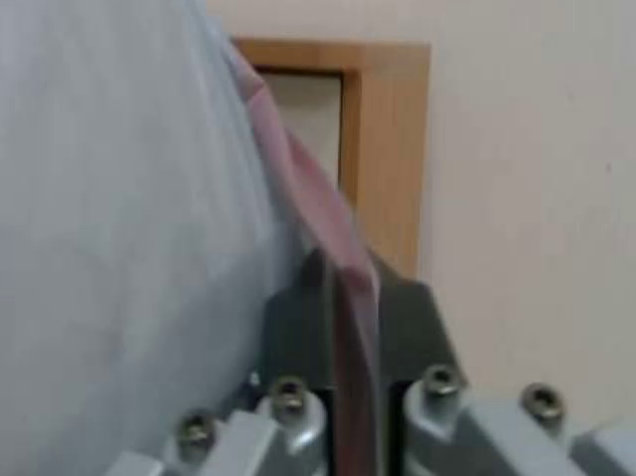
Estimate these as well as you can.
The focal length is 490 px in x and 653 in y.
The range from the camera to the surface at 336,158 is 32.0 centimetres.
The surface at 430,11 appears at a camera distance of 61.2 centimetres.
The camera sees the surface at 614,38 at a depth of 55.7 centimetres.
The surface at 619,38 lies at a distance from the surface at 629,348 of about 28.9 centimetres.
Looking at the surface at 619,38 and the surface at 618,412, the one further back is the surface at 618,412.
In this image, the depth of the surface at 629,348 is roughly 62.6 centimetres.
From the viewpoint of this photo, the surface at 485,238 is 65.3 centimetres away.
